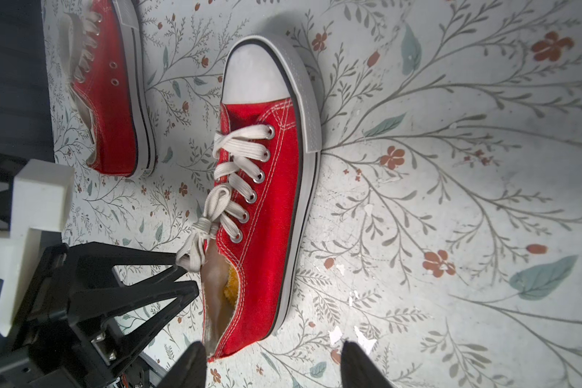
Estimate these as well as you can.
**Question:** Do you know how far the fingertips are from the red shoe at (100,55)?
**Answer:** 371mm from the fingertips.

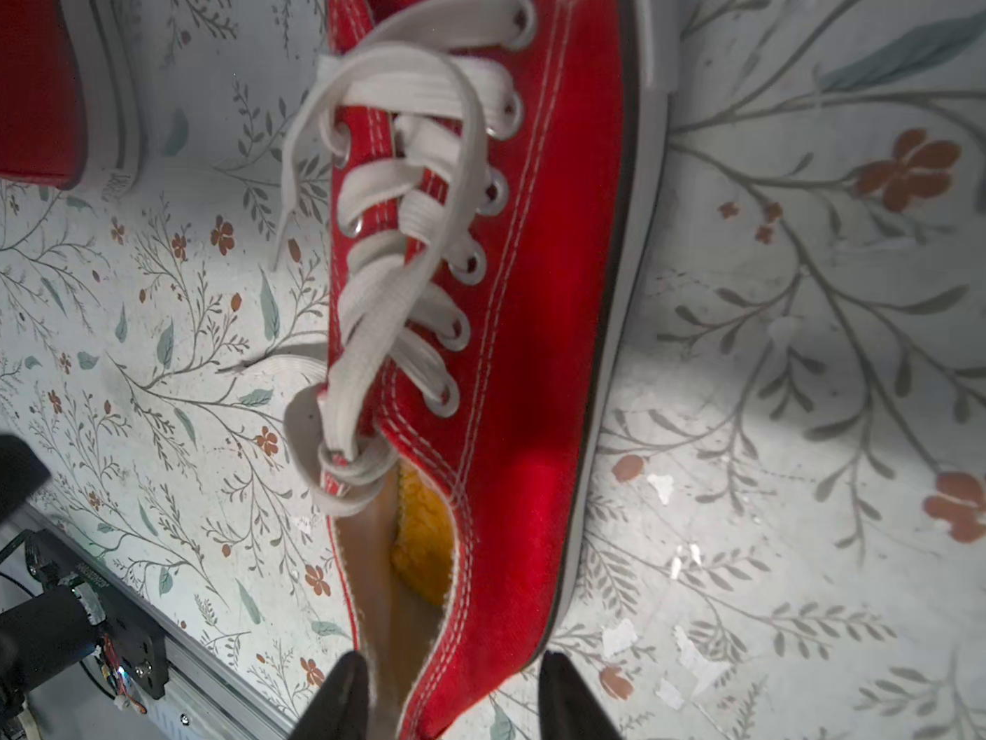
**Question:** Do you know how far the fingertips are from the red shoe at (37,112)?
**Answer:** 270mm from the fingertips.

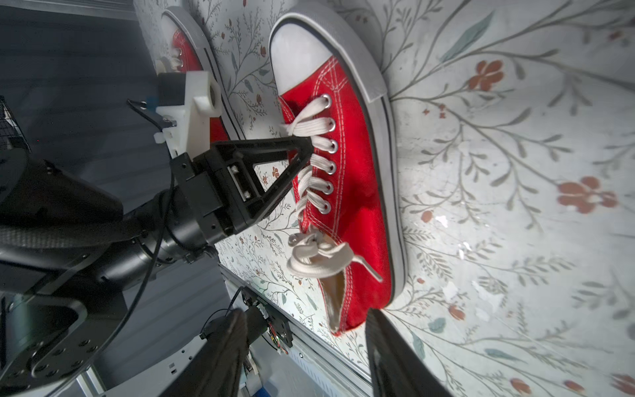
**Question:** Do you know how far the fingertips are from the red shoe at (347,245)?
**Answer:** 82mm from the fingertips.

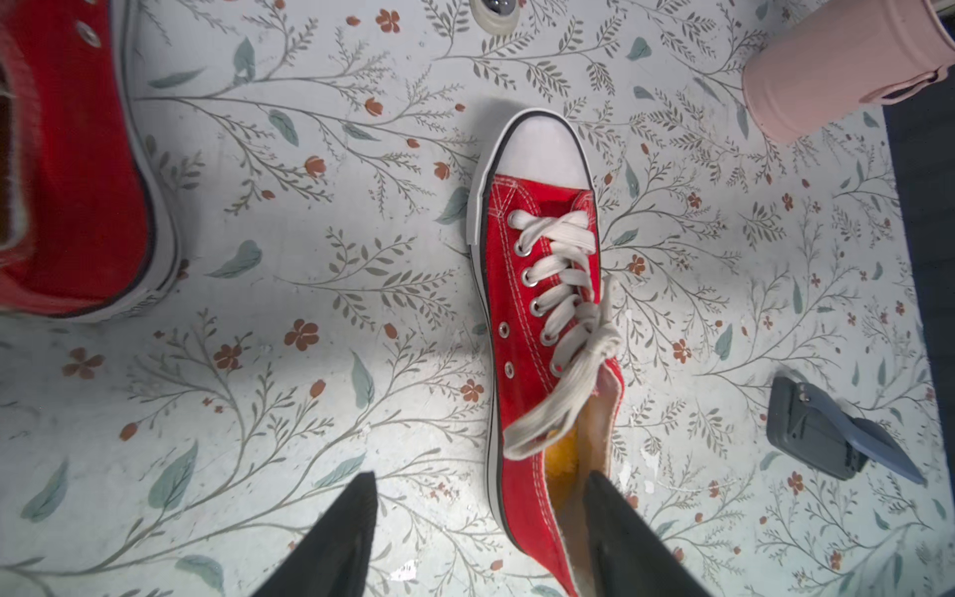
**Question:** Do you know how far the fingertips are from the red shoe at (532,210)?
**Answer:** 136mm from the fingertips.

